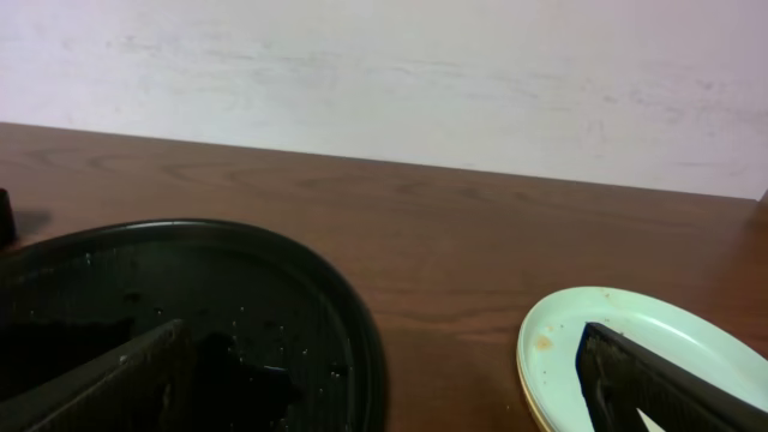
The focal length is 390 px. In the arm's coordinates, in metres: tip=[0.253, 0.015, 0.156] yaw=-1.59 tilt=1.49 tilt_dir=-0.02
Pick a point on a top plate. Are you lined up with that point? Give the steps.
Top plate: at (564, 364)
Where the gripper would land if it went straight down: below the image
Gap right in the image ≈ 0.141 m
Gap up in the image ≈ 0.130 m
Image right, in the arm's axes = (cos(yaw), sin(yaw)) = (cos(-1.59), sin(-1.59)) = (-0.019, -1.000)
Image up, in the arm's axes = (-sin(yaw), cos(yaw)) = (1.000, -0.019)
Move = gap right × image right + gap up × image up = 0.141 × (-0.019, -1.000) + 0.130 × (1.000, -0.019) = (0.127, -0.143) m
New position = tip + move = (0.253, 0.015) + (0.127, -0.143) = (0.380, -0.128) m
Distance to move = √(0.127² + (-0.143)²) = 0.191 m
Lined up (within 0.02 m)? 0.191 ≥ 0.02, so no
